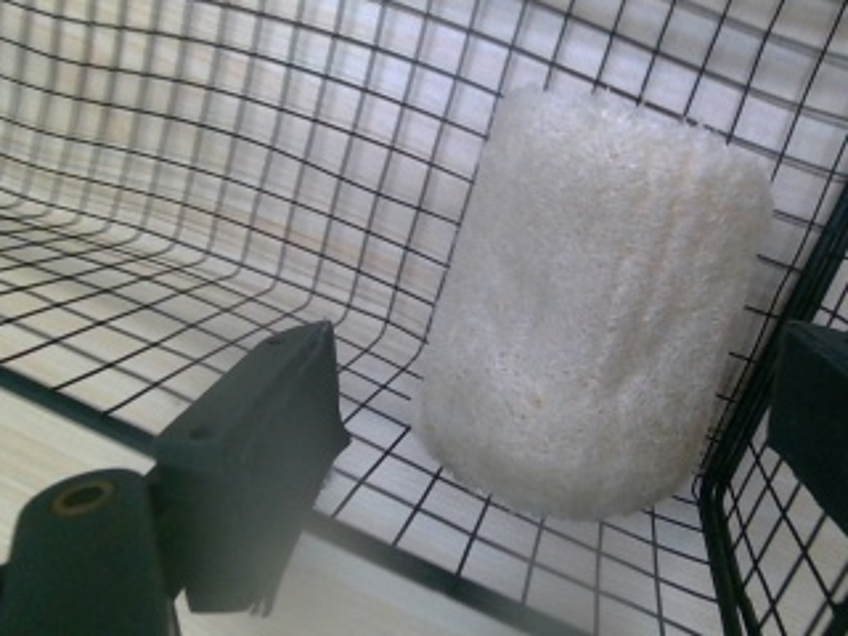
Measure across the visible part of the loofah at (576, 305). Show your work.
Physical size ≈ 5.6 cm
Edge pixels: (451, 271), (725, 347)
Size in pixels = √((725 − 451)² + (347 − 271)²) = 284 px
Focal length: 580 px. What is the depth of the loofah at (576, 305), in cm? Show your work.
Depth = focal length × physical size / size in pixels = 580 × 5.6 / 284 = 11.4 cm
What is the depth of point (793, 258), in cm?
15.0
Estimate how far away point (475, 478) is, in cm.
11.7
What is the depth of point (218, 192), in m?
0.188
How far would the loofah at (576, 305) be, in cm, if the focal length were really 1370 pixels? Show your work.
Depth = focal length × physical size / size in pixels = 1370 × 5.6 / 284 = 27.0 cm
